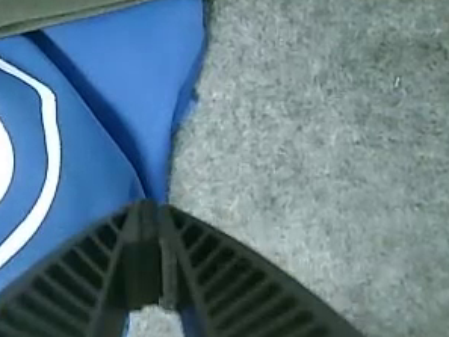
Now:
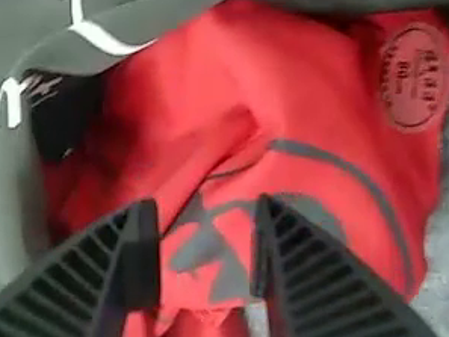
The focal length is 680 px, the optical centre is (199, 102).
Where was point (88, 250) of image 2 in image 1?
on the gripper
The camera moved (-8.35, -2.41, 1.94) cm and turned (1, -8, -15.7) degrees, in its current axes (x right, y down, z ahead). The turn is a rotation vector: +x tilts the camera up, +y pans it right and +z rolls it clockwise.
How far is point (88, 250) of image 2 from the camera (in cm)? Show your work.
Match in image 1: it moves with the camera, so can't triangulate
Depth by eye ≈ 11.6 cm
